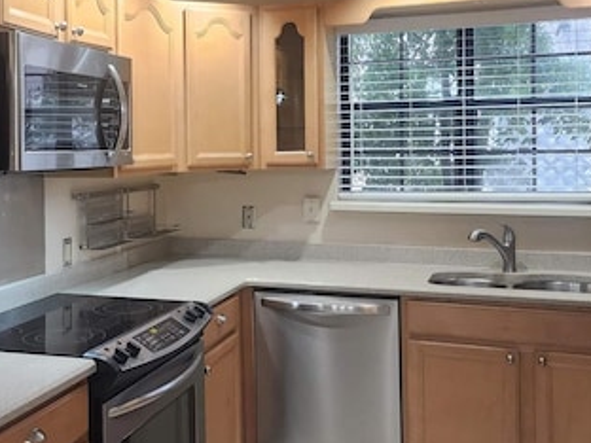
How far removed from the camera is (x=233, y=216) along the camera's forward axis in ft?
13.4

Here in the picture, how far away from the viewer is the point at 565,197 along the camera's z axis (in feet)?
12.2

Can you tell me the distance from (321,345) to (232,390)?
0.42m

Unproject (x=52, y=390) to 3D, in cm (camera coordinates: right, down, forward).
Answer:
(-60, 42, 188)

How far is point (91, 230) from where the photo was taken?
3254mm

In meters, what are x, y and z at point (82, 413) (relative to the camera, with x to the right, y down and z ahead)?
(-0.57, 0.51, 2.05)

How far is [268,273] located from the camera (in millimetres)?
3551

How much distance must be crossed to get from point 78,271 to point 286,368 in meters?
0.98

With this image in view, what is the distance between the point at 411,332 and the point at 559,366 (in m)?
0.55

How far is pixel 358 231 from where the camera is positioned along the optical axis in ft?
12.9

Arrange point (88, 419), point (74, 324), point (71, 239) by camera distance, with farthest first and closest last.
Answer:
point (71, 239), point (74, 324), point (88, 419)

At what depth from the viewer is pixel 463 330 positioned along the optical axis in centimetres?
320

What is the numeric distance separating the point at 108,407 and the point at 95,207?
136 cm

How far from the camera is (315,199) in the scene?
397 centimetres

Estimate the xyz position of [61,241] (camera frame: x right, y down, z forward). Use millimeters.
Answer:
(-949, 82, 3068)

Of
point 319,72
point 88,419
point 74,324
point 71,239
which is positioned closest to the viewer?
point 88,419

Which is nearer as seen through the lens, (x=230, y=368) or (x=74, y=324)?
(x=74, y=324)

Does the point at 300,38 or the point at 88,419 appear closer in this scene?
the point at 88,419

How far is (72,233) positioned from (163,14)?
1021mm

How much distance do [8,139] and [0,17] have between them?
357 millimetres

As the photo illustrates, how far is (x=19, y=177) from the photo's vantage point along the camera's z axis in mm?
2738

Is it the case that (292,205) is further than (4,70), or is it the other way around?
(292,205)

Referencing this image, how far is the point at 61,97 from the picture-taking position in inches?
93.7
